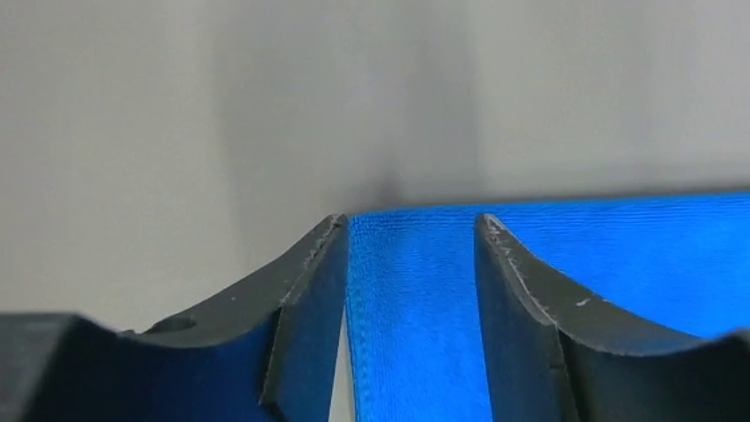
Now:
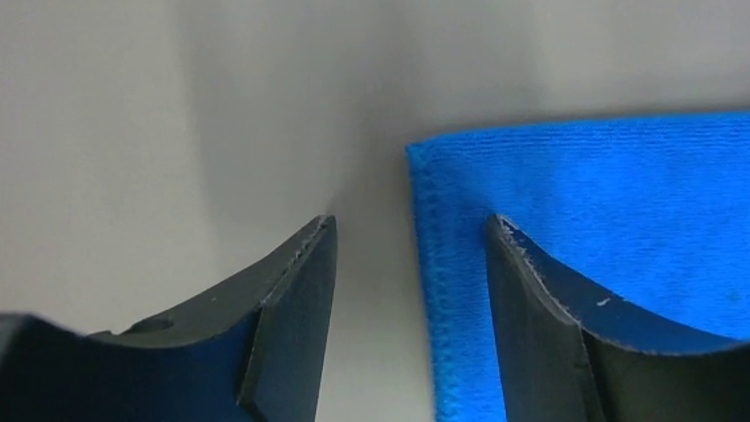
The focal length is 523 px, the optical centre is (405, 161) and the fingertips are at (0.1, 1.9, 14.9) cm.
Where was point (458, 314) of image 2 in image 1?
[376, 361]
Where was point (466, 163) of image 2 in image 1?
[382, 236]
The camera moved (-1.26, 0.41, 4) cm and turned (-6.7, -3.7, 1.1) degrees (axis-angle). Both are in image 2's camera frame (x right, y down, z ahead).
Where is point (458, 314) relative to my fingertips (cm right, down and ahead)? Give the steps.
Same point in image 1: (376, 361)
Lens distortion: small
Without the rotation = (376, 361) rotated by (6.7, 3.7, -1.1) degrees = (413, 294)
Disparity in x = 413 - 458 = -45 px
Pixels from centre = 413 - 405 = 8 px
Depth = (focal length * move right - pixels from centre * move ahead) / disparity = (523 * (-1.26) - 8 * 4) / (-45) = (-658.98 - 32) / (-45) = -690.98 / (-45) = 15.4 cm
Right of the camera = (x - centre x) * depth / focal length = (458 - 405) * 15.4 / 523 = 1.6 cm
Down from the camera = (y - centre y) * depth / focal length = (314 - 161) * 15.4 / 523 = 4.5 cm
Offset = (right, down, depth) - fingertips = (1.6, 4.5, 15.4) - (0.1, 1.9, 14.9) = (1.5, 2.6, 0.5) cm
If I closed now, would that point be between the fingertips? no
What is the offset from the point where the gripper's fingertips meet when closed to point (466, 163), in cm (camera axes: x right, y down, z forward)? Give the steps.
Same point in image 1: (382, 236)
Lens distortion: small
Without the rotation = (382, 236) rotated by (6.7, 3.7, -1.1) degrees = (417, 174)
Disparity in x = 417 - 466 = -49 px
Pixels from centre = 417 - 405 = 12 px
Depth = (focal length * move right - pixels from centre * move ahead) / disparity = (523 * (-1.26) - 12 * 4) / (-49) = (-658.98 - 48) / (-49) = -706.98 / (-49) = 14.4 cm
Right of the camera = (x - centre x) * depth / focal length = (466 - 405) * 14.4 / 523 = 1.7 cm
Down from the camera = (y - centre y) * depth / focal length = (163 - 161) * 14.4 / 523 = 0.1 cm
Offset = (right, down, depth) - fingertips = (1.7, 0.1, 14.4) - (0.1, 1.9, 14.9) = (1.6, -1.8, -0.5) cm
If I closed now, would that point be between the fingertips? maybe
